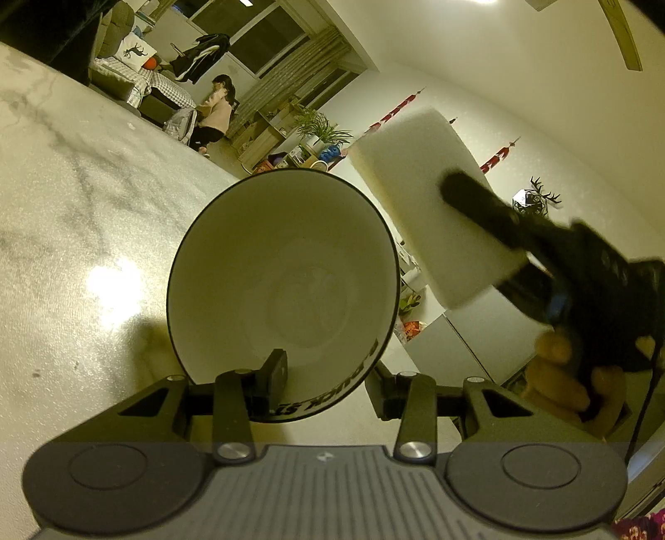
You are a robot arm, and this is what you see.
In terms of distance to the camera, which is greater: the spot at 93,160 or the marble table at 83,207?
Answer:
spot at 93,160
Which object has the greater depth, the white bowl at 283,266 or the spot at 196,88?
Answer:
spot at 196,88
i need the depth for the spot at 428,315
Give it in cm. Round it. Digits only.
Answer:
239
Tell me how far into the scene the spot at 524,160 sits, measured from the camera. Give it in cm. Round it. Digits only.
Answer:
220
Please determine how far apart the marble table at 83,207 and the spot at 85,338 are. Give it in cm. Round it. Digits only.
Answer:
10
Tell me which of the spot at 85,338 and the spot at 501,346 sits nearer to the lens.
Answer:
spot at 85,338
